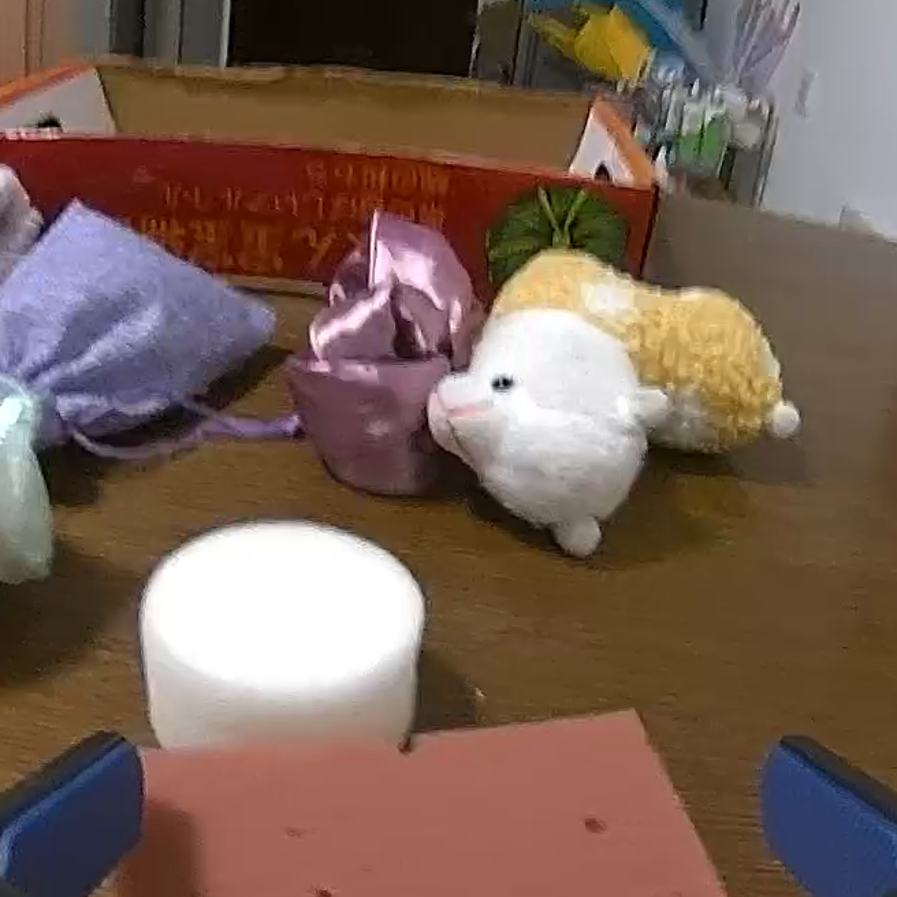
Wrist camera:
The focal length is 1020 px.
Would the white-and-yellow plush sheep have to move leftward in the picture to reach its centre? yes
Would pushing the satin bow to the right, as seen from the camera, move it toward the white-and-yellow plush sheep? yes
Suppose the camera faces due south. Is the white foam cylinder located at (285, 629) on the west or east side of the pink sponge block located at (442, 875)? east
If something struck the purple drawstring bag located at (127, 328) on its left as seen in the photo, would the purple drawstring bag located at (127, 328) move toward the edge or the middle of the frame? the middle
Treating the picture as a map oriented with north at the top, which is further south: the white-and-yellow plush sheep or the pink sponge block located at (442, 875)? the pink sponge block
